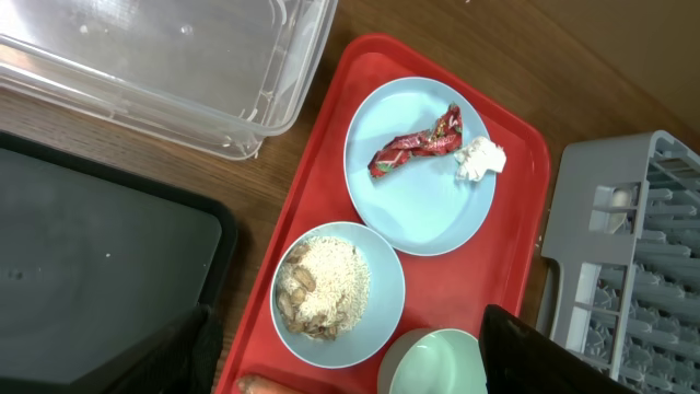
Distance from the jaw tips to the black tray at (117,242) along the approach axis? 15.8 centimetres
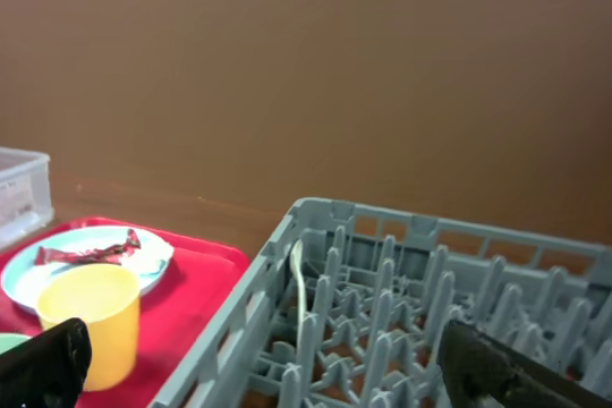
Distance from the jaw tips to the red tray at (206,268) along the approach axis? 32.6 centimetres
